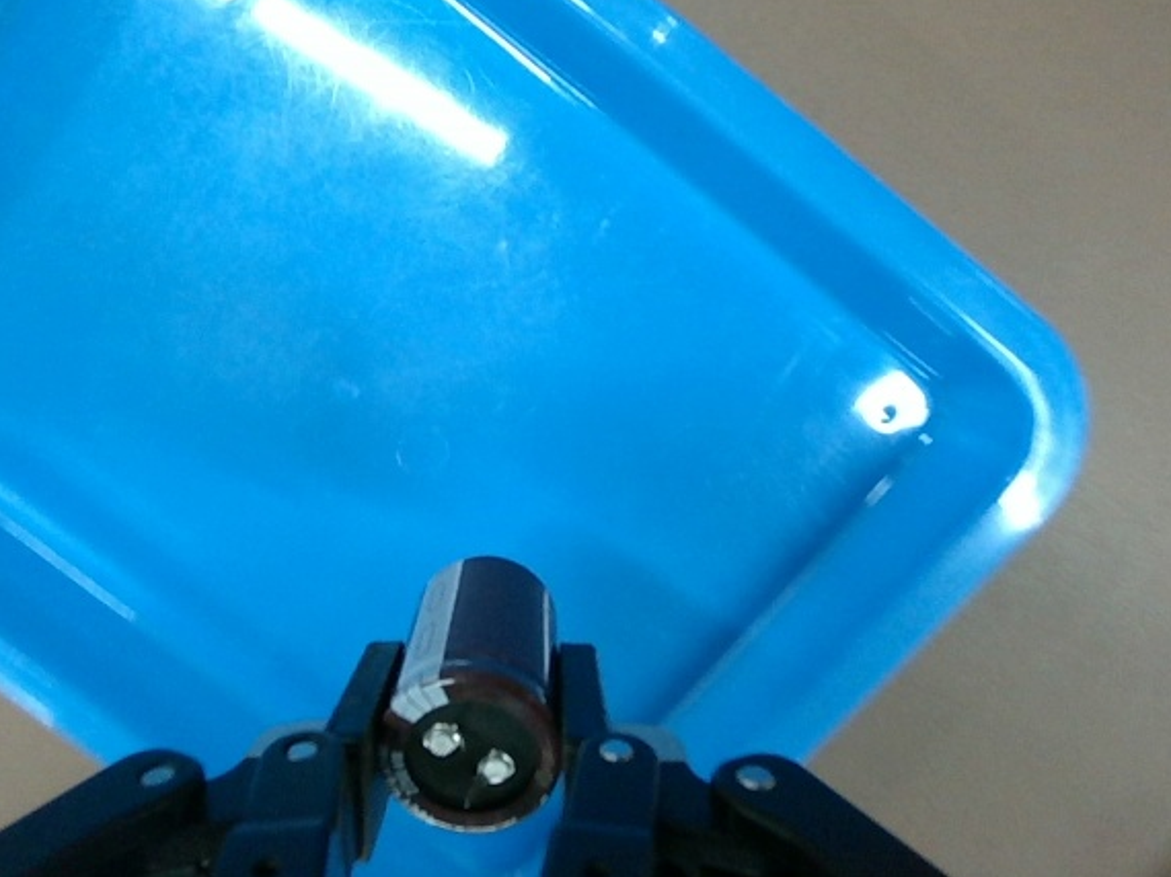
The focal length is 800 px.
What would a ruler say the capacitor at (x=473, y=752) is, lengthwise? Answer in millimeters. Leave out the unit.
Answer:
54
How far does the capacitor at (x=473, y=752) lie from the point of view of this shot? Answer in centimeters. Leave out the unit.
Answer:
13
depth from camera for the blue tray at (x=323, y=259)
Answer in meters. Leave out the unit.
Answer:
0.23
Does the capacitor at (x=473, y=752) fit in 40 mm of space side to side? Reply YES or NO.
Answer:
YES
